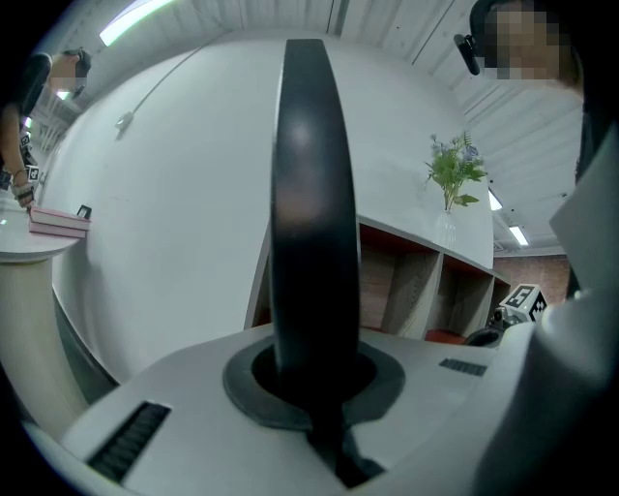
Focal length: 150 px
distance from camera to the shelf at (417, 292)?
The camera is 26.2 cm from the shelf at (417, 292).
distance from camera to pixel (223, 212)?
The camera is 32.8 cm from pixel (223, 212).
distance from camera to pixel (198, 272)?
The camera is 31.1 cm from pixel (198, 272).
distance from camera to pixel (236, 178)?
The camera is 33.7 cm from pixel (236, 178).
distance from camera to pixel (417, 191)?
The camera is 38.5 cm from pixel (417, 191).
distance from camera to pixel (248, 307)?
The camera is 18.7 cm from pixel (248, 307).
